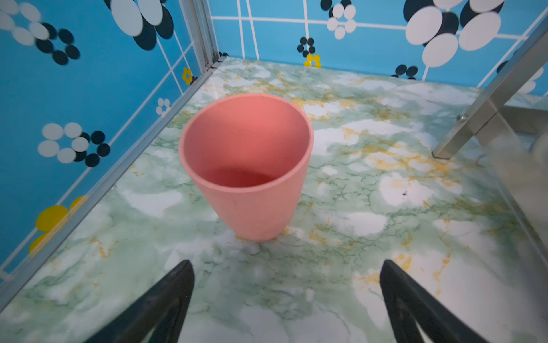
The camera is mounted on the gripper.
What is the Euclidean distance from the gripper fingertips to the rack leg located at [474, 125]? (Unit: cm) A rough figure will do. Just the number.

26

What is the Euclidean distance from the gripper fingertips to the pink cup located at [246, 166]? (Unit: cm) A rough figure will do. Just the number.

10

